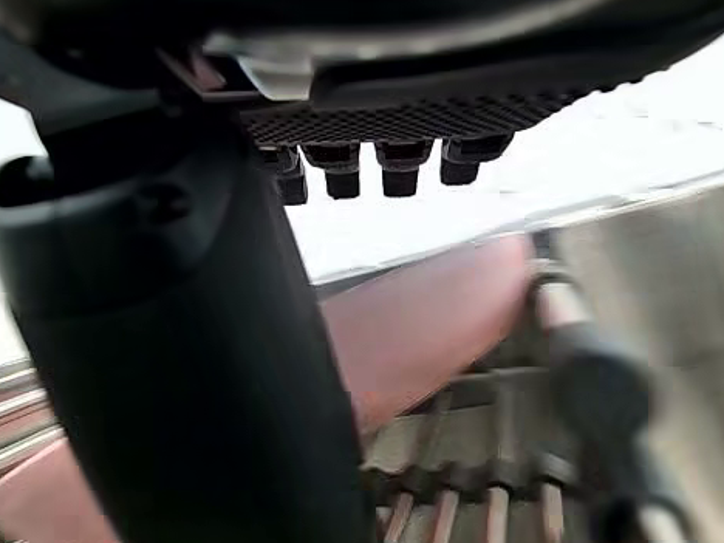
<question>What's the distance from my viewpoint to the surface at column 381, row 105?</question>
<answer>Roughly 7.0 cm.</answer>
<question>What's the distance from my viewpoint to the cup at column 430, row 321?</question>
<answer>Roughly 14.4 cm.</answer>
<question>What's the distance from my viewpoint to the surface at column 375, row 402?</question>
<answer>Roughly 14.7 cm.</answer>
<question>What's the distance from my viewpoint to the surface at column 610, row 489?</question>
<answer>Roughly 8.3 cm.</answer>
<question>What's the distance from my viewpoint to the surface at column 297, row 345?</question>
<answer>Roughly 6.3 cm.</answer>
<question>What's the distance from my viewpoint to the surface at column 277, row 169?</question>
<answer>Roughly 12.0 cm.</answer>
